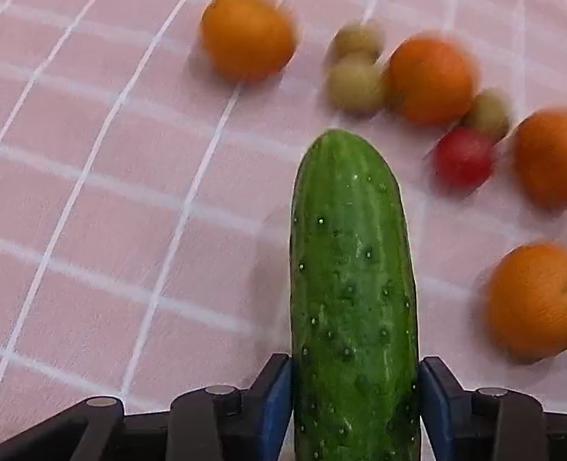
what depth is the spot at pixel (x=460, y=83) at 22.2 centimeters
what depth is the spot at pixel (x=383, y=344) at 12.7 centimeters
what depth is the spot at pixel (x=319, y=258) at 13.3 centimeters
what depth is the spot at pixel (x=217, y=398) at 10.4 centimeters
